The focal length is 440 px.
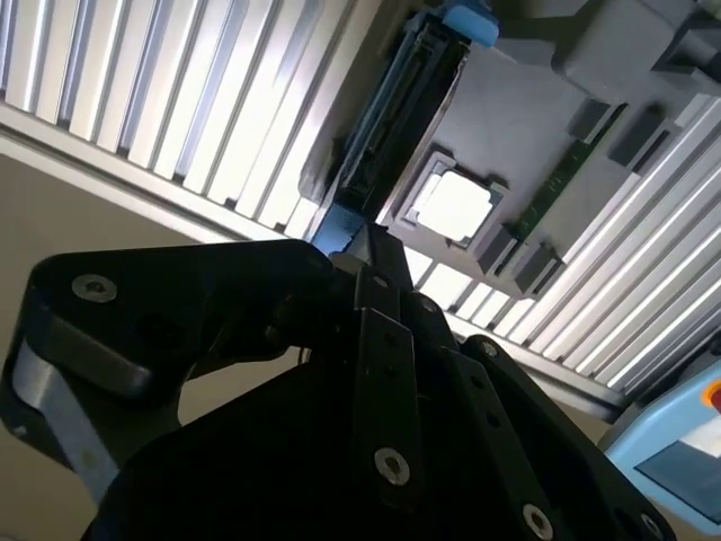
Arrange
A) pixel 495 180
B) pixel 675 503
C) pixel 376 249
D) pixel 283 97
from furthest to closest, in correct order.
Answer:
pixel 675 503 → pixel 495 180 → pixel 283 97 → pixel 376 249

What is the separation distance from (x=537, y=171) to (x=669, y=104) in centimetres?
9.1

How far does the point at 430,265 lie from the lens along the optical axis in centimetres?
35.8

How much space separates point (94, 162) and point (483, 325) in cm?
33.0

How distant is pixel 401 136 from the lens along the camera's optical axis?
0.157 m

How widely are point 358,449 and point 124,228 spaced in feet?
1.107

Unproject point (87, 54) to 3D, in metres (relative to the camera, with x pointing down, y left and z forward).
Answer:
(-0.140, 0.174, 0.280)

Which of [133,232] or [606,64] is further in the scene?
[133,232]

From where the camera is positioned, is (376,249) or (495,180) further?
(495,180)

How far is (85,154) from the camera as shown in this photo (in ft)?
1.021

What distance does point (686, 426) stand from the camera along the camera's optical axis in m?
0.393

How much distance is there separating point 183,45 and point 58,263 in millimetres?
257

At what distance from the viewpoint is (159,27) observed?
0.273 meters

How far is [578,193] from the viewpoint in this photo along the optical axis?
12.63 inches

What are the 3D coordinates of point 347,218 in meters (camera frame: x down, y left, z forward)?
(-0.020, 0.005, 0.161)

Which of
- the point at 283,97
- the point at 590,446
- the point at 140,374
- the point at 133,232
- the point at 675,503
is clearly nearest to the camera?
the point at 140,374

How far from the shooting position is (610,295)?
373 mm

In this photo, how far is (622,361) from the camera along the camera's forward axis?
1.341 ft

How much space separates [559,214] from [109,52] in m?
0.325

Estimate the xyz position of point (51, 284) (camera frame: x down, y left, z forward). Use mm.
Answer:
(2, 49, 69)

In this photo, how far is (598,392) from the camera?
0.428m

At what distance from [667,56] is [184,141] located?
1.007ft

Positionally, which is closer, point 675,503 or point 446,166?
point 446,166
